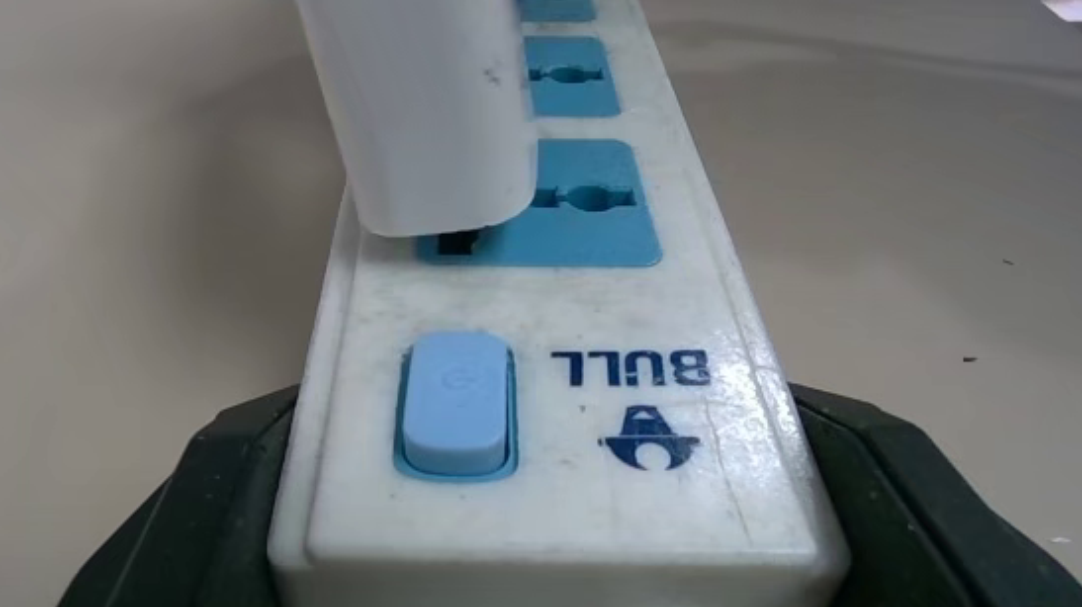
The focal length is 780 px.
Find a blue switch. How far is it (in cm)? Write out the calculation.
Position in the image: (453, 398)
Edges: (398, 406), (515, 406)
Size in pixels = 515 - 398 = 117 px
Physical size ~ 1.2 cm
Depth = focal length * physical size / size in pixels = 780 * 1.2 / 117 = 8.0 cm
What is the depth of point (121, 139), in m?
0.183
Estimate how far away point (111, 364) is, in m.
0.131
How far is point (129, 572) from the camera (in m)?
0.064
